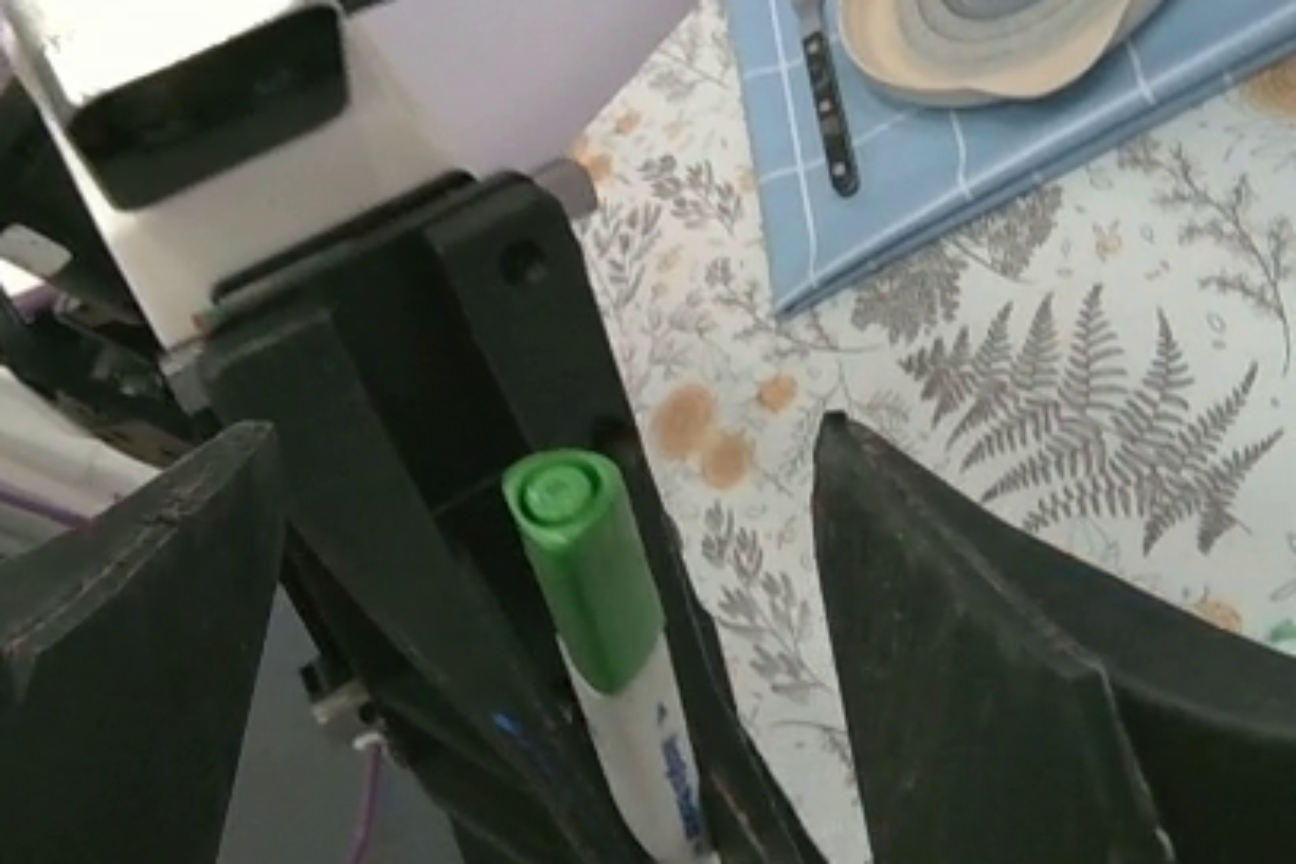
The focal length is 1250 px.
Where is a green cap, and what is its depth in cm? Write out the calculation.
Location: (570, 497)
Opposite edges: (542, 584), (643, 547)
Apparent size = sqrt((643 - 542)^2 + (584 - 547)^2) = 108 px
Actual size: about 1.2 cm
Distance = focal length * actual size / apparent size = 1250 * 1.2 / 108 = 13.9 cm
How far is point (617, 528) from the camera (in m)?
0.131
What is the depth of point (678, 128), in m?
0.745
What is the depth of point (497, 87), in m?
0.821
